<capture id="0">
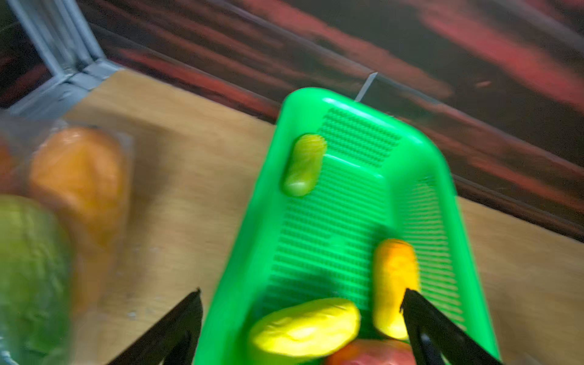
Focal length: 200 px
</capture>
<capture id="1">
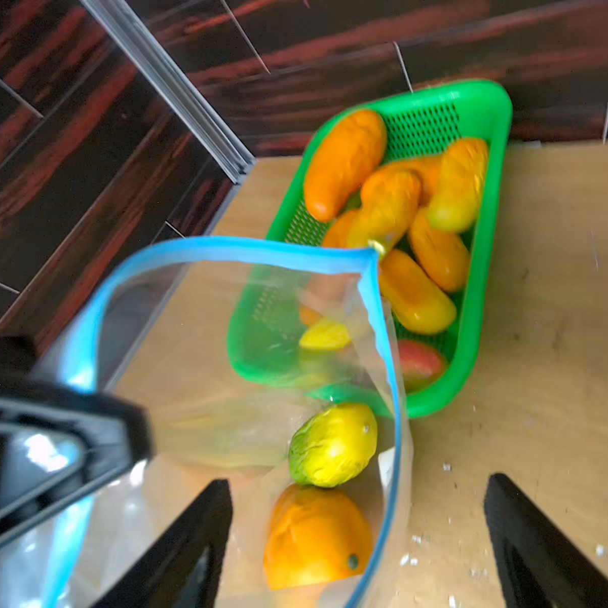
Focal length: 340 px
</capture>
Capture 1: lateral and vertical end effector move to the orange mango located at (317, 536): 2.5 centimetres to the left and 16.2 centimetres down
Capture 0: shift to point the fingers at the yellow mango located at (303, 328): 0.4 centimetres to the right and 12.5 centimetres down
